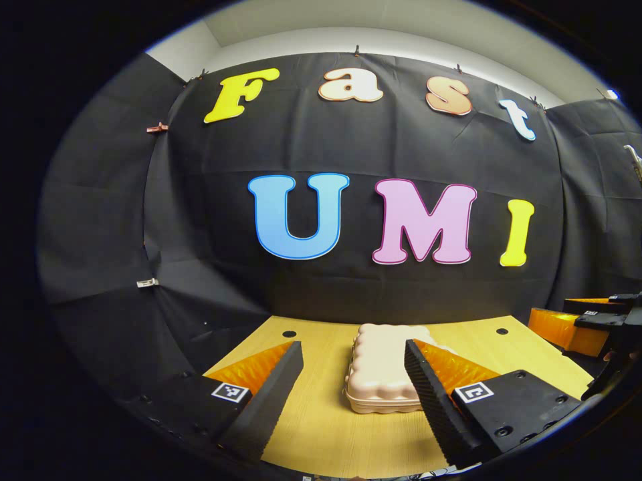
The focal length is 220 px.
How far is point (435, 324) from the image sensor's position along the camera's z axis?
0.710 meters

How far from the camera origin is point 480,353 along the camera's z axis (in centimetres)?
48.0

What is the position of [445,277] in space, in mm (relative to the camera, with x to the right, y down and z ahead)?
(430, 148, 642)

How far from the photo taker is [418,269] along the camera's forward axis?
0.656 m

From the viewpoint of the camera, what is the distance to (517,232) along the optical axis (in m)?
0.535

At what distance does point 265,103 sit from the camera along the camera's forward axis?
0.615 metres

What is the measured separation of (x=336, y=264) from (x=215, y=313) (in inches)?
21.88

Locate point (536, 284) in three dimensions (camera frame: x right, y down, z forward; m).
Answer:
(0.880, 0.209, 0.531)

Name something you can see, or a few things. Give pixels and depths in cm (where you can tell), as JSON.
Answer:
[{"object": "wooden table", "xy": [328, 434]}, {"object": "small pale pink suitcase", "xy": [380, 371], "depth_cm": 36.4}]

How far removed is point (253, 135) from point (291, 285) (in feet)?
2.052

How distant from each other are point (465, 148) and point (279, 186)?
2.110 feet

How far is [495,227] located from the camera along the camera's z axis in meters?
0.561

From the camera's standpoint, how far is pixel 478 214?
1.868 ft

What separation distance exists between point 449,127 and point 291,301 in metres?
0.928

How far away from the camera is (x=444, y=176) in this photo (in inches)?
22.45

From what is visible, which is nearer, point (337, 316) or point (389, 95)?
point (389, 95)
